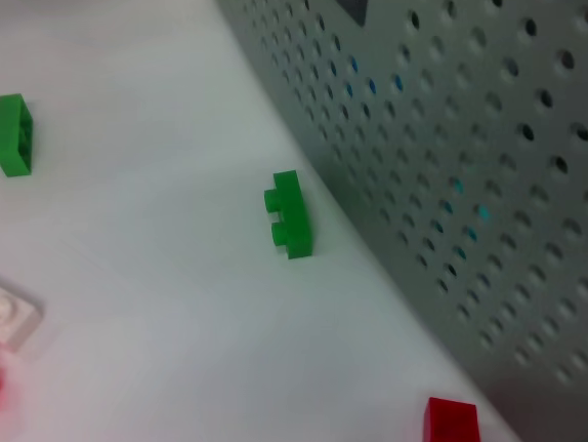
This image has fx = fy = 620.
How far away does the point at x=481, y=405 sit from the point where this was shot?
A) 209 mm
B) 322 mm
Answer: A)
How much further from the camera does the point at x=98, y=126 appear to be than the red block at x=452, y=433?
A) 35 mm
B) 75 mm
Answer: B)
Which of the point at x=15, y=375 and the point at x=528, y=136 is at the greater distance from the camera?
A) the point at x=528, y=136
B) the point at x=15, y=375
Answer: B)
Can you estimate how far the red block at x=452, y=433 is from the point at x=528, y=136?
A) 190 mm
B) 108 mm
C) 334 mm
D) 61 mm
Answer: B)
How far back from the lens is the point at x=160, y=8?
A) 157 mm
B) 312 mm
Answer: B)
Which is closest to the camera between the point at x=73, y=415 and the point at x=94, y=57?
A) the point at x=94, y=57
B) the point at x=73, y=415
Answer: B)
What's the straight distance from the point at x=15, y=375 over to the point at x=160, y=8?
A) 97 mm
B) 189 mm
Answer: B)
